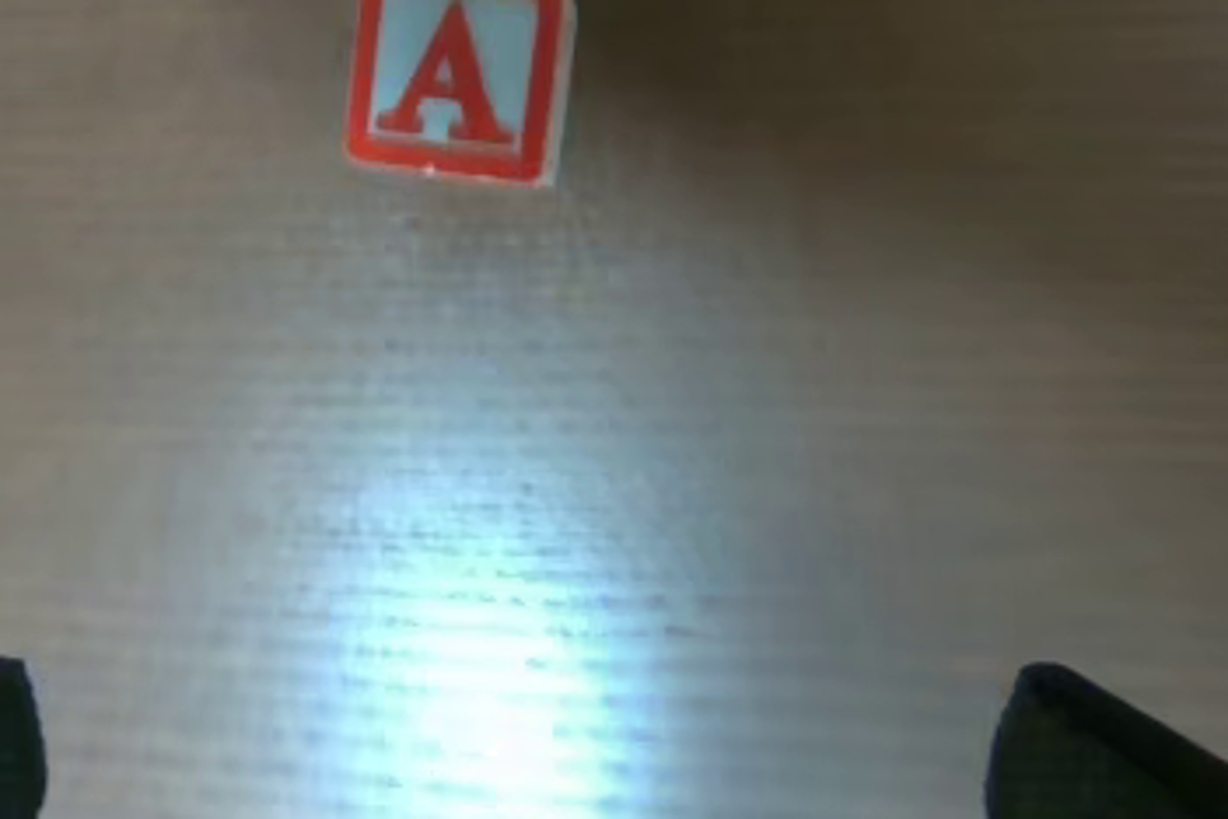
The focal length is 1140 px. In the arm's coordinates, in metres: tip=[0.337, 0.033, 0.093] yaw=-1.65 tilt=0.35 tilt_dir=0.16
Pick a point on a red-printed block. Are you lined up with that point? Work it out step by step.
Red-printed block: at (463, 29)
Going straight down, the gripper lands at: (553, 436)
Gap right in the picture ≈ -0.012 m
Gap up in the picture ≈ 0.066 m
Picture right, in the arm's axes = (cos(yaw), sin(yaw)) = (cos(-1.65), sin(-1.65)) = (-0.079, -0.997)
Picture up, in the arm's axes = (-sin(yaw), cos(yaw)) = (0.997, -0.079)
Move = gap right × picture right + gap up × picture up = -0.012 × (-0.079, -0.997) + 0.066 × (0.997, -0.079) = (0.067, 0.007) m
Goal = tip + move = (0.337, 0.033) + (0.067, 0.007) = (0.404, 0.040) m
Length of the move = √(0.067² + 0.007²) = 0.067 m
Lined up (within 0.02 m)? 0.067 ≥ 0.02, so no
